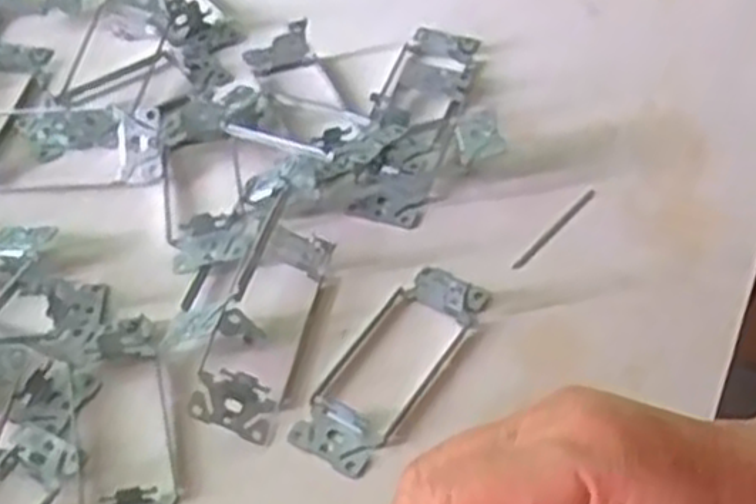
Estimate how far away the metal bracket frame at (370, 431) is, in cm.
40.5
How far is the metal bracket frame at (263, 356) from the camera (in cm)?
41.1
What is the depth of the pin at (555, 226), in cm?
45.8
